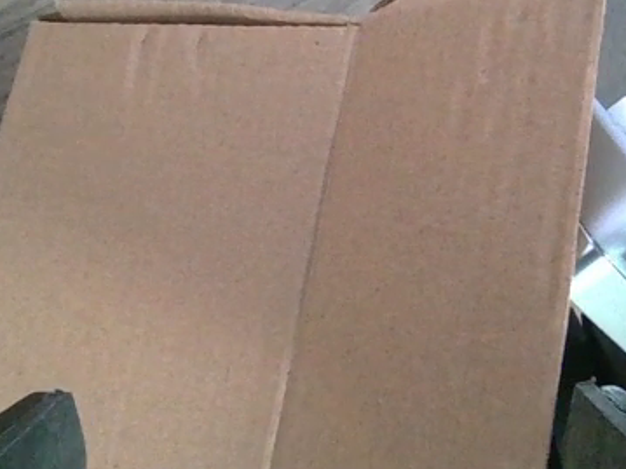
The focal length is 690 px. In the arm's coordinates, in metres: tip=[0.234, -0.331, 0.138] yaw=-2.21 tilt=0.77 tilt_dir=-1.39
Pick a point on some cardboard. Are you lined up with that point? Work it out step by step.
Cardboard: pixel (276, 234)
Going straight down, the gripper lands at: (228, 392)
Error right in the picture ≈ 0.006 m
Error up in the picture ≈ 0.028 m
Picture right, in the arm's axes = (cos(yaw), sin(yaw)) = (cos(-2.21), sin(-2.21)) = (-0.597, -0.803)
Picture up, in the arm's axes = (-sin(yaw), cos(yaw)) = (0.803, -0.597)
Move = error right × picture right + error up × picture up = 0.006 × (-0.597, -0.803) + 0.028 × (0.803, -0.597) = (0.019, -0.022) m
Goal = tip + move = (0.234, -0.331) + (0.019, -0.022) = (0.253, -0.353) m
Distance to move = √(0.019² + (-0.022)²) = 0.029 m
Lined up (within 0.02 m)? 0.029 ≥ 0.02, so no
